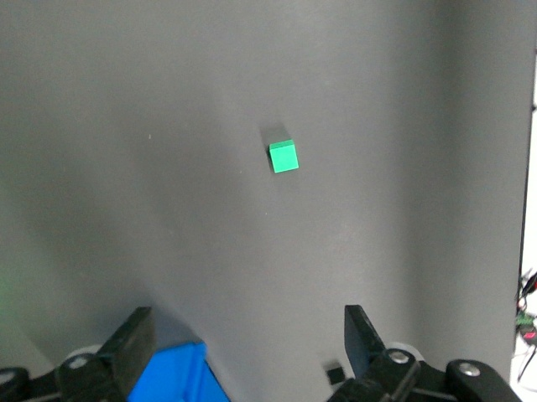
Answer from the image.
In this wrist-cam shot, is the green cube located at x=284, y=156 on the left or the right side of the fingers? right
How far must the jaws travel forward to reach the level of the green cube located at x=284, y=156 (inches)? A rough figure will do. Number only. 12
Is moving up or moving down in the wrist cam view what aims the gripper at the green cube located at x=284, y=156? up
